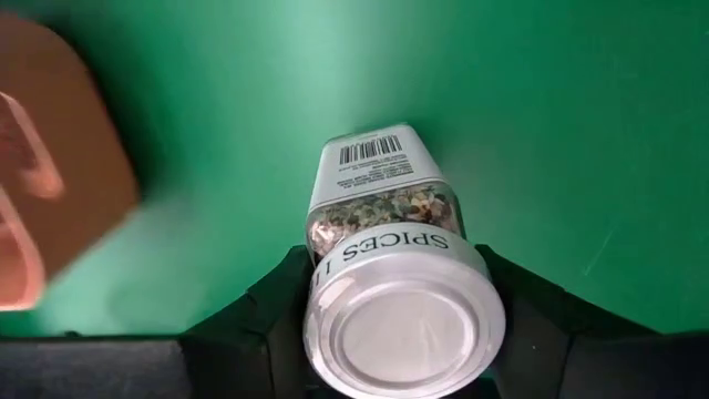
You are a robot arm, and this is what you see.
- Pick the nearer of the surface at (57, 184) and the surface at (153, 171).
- the surface at (57, 184)
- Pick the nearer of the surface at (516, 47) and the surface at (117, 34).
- the surface at (516, 47)
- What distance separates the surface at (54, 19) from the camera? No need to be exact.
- 19 cm
